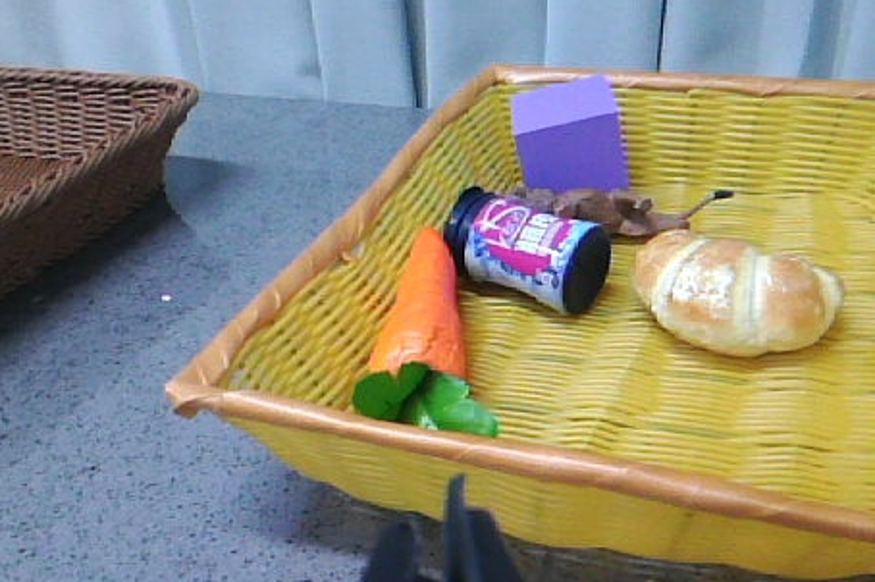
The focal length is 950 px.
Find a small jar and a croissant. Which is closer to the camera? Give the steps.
Small jar: pixel (515, 245), depth ≈ 47.9 cm
Croissant: pixel (733, 299), depth ≈ 42.4 cm
Comparison: 42.4 < 47.9
Answer: croissant
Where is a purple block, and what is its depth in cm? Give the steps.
Pixel: (567, 122)
Opposite edges: (517, 146), (618, 130)
Span in pixels = √((618 − 517)² + (146 − 130)²) = 102 px
True span ≈ 5.7 cm
Depth = focal length × true span / span in pixels = 950 × 5.7 / 102 = 53.1 cm
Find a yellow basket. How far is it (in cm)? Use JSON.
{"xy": [872, 449], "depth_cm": 38.7}
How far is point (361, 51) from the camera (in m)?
0.788
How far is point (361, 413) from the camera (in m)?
0.374
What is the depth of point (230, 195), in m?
0.664
